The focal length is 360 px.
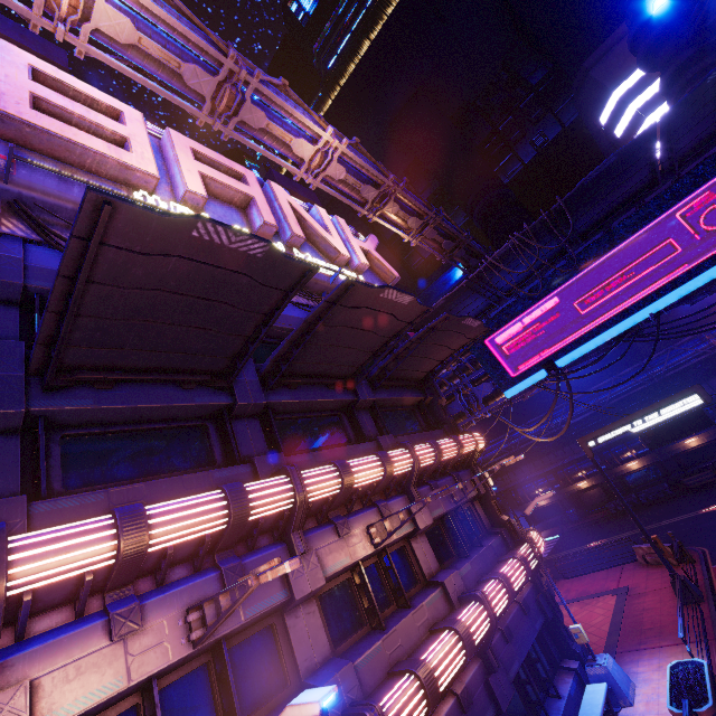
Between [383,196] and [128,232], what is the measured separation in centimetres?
1948

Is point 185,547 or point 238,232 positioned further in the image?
point 185,547

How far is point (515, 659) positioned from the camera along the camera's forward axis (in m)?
10.9

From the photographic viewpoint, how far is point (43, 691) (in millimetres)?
4750

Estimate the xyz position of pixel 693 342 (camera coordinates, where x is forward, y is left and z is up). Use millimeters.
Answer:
(32219, -30155, 1359)

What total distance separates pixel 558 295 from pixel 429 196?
6509cm

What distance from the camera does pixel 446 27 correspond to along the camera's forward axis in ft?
196

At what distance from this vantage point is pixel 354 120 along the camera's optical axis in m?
69.2

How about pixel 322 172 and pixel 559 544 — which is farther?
pixel 559 544

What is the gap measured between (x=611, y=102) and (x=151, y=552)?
55.7 metres

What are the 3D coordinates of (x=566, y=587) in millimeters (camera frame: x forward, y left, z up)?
(21719, -12658, -13948)

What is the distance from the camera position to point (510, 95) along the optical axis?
221 ft

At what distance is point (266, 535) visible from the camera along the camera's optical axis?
8.16m

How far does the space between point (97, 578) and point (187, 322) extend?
182 inches

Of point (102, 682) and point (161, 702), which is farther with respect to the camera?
point (161, 702)

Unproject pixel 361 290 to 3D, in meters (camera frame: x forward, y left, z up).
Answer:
(8.98, -0.10, 1.70)

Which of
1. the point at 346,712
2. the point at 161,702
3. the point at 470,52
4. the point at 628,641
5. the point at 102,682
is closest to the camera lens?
the point at 102,682

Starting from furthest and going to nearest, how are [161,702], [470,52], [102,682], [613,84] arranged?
[470,52] > [613,84] > [161,702] > [102,682]

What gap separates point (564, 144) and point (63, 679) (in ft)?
294

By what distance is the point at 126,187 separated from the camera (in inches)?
390

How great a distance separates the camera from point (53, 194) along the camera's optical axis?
8.18m

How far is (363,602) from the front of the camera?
9.16m

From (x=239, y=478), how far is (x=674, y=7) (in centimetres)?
2871
